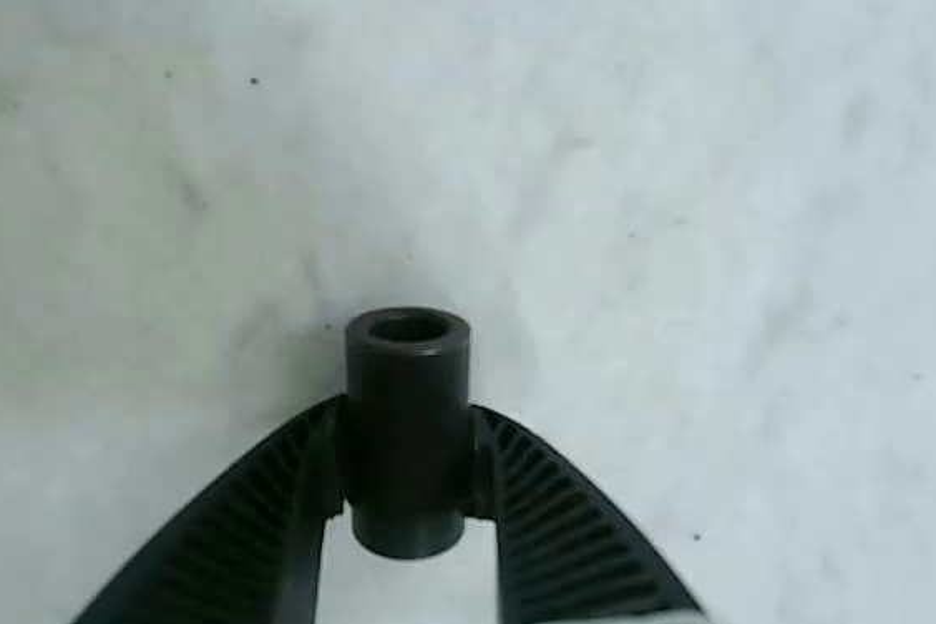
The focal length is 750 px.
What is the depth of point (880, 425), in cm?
15.9
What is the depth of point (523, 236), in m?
0.139
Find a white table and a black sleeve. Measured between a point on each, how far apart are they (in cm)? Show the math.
White table: at (135, 117), depth ≈ 12.9 cm
Black sleeve: at (407, 365), depth ≈ 11.7 cm
Difference in the image plane ≈ 6.3 cm
Depth difference = 12.9 − 11.7 = 1.2 cm
Total distance = √(difference in the image plane² + depth difference²) = √(6.3² + 1.2²) = 6.4 cm
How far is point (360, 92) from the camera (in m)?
0.131
